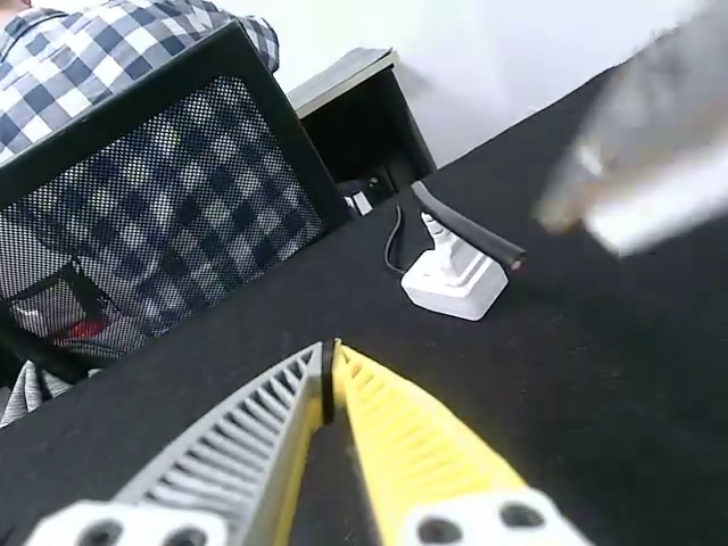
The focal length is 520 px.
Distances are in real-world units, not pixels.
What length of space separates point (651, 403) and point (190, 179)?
1.589 feet

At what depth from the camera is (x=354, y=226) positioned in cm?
40.5

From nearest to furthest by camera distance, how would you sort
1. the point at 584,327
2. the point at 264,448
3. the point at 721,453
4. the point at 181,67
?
the point at 264,448 → the point at 721,453 → the point at 584,327 → the point at 181,67

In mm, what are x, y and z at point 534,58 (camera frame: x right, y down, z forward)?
(436, -498, 1236)

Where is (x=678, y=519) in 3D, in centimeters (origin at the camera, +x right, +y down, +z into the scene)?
(9.0, 6.9, 14.1)

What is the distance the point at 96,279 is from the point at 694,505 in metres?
0.584

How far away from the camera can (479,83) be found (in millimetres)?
1380

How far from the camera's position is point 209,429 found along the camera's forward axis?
96mm

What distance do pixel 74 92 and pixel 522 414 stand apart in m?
0.608

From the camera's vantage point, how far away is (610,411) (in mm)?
178

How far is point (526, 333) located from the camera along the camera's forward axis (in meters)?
0.226

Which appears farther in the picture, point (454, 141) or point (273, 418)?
point (454, 141)

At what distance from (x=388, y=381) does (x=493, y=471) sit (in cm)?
3.2

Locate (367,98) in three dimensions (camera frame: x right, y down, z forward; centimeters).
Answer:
(4.6, -46.5, 142.2)

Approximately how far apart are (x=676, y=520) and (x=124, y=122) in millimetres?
523

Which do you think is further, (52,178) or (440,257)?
(52,178)

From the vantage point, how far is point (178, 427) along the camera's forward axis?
0.300 metres

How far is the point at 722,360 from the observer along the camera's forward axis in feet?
0.571

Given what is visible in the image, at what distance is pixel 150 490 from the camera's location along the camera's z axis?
3.15 inches

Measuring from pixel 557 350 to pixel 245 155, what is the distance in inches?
16.77

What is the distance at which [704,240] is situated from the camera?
22.2 centimetres

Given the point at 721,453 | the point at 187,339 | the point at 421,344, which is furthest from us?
the point at 187,339
